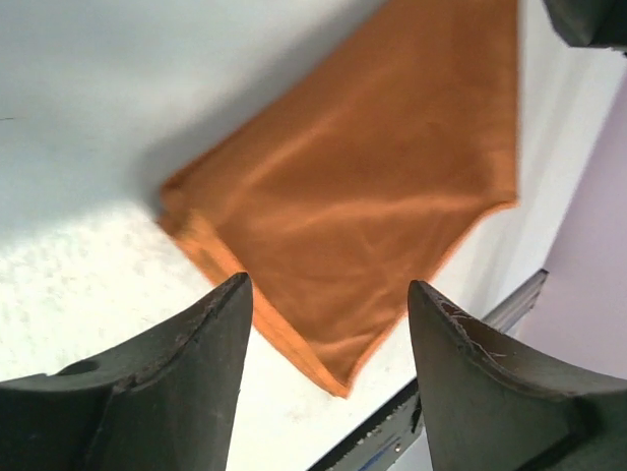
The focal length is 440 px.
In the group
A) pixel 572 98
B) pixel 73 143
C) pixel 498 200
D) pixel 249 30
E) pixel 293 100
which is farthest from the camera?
pixel 572 98

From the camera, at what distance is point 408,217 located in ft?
0.960

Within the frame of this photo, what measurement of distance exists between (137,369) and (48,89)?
90mm

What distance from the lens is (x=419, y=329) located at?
12.6cm

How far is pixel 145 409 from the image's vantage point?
6.7 centimetres

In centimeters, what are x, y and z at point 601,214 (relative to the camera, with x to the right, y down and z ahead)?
(46.1, -3.4, 67.5)

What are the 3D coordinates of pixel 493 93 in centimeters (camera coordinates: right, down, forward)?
(12.1, -9.6, 28.7)

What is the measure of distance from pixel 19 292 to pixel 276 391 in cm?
17.3

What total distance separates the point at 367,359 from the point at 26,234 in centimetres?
26.9

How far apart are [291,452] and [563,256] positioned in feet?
2.034

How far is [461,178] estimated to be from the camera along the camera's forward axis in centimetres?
31.9

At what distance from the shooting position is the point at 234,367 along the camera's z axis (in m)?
0.123

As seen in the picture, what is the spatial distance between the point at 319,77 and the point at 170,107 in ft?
0.216

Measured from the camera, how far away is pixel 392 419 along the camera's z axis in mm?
471

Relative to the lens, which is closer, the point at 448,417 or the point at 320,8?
the point at 448,417

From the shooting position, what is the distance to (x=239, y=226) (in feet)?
0.610

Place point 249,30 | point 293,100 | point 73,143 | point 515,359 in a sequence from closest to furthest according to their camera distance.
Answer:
point 515,359, point 73,143, point 249,30, point 293,100

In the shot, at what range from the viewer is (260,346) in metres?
0.243

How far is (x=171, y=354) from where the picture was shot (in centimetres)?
8.3

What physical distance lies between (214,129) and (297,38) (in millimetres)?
50

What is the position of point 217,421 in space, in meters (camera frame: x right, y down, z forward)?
(-0.023, 0.046, 0.108)

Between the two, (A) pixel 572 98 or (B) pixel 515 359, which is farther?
(A) pixel 572 98

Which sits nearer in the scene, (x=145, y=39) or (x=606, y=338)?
(x=145, y=39)
